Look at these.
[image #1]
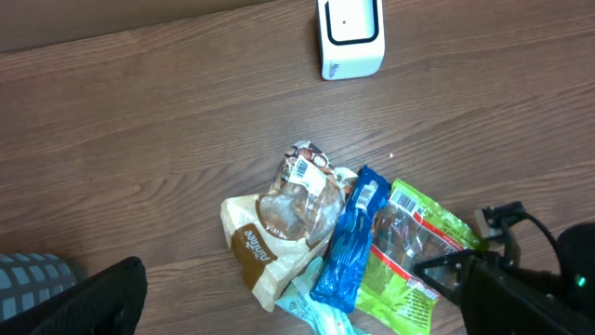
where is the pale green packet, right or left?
right

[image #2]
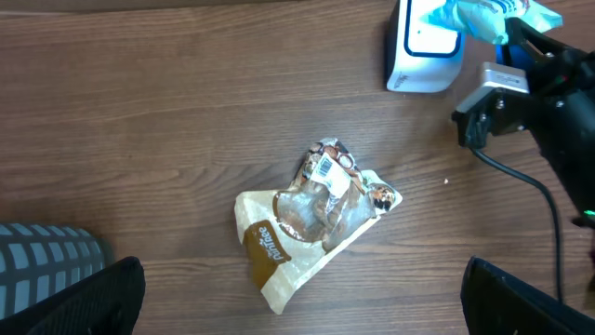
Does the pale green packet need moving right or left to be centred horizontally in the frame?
left

